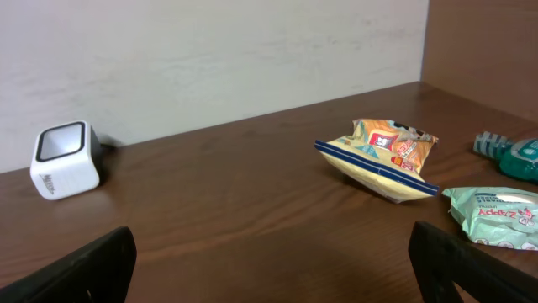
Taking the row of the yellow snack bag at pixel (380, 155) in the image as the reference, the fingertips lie below it.
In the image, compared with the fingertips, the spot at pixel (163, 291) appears lower.
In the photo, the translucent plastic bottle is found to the right of the gripper.
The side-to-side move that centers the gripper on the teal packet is 22.3 cm to the right.
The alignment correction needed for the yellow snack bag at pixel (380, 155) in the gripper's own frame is 13.9 cm to the right and 7.4 cm down.
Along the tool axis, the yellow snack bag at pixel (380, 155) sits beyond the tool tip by 23.2 cm.
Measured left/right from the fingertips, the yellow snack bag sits 13.9 cm to the right.
